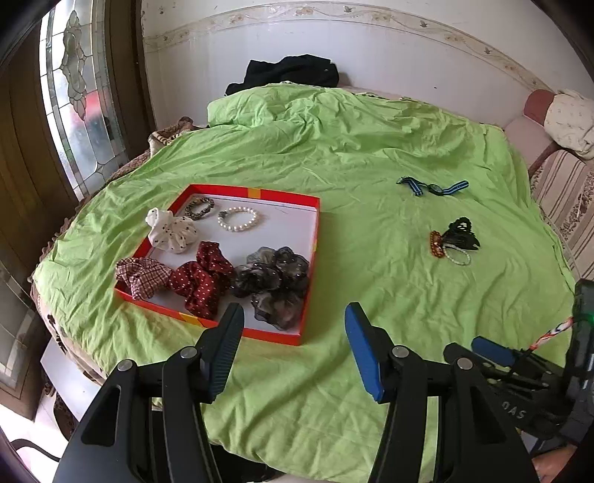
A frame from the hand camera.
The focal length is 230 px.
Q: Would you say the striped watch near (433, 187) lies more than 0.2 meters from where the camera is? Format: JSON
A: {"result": true}
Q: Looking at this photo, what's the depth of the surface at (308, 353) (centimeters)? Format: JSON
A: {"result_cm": 23.1}
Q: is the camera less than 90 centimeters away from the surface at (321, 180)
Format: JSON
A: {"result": true}
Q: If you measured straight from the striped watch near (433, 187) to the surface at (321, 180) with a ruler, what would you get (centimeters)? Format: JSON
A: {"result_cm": 30.6}
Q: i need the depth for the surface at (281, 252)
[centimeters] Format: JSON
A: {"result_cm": 27.6}
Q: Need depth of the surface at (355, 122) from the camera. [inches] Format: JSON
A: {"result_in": 22.4}
